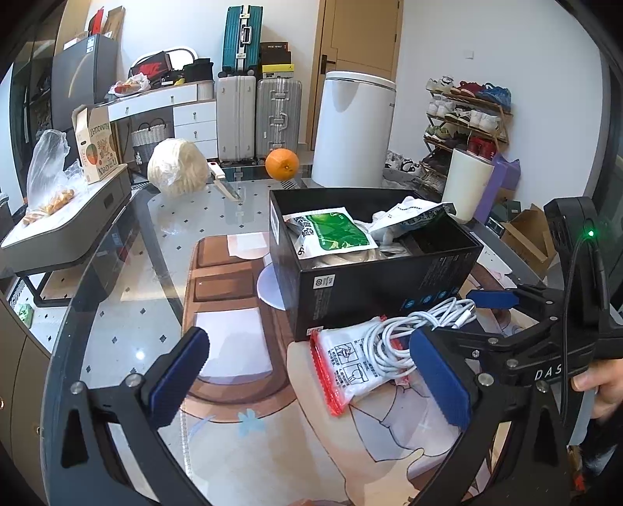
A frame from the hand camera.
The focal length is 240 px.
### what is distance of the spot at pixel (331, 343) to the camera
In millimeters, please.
155

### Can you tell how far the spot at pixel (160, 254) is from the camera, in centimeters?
24.6

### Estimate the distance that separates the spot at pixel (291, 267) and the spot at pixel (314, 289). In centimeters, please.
2.3

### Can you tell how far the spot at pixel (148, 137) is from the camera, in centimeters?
139.3

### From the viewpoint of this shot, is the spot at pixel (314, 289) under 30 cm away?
yes

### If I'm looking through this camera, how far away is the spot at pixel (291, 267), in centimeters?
15.6

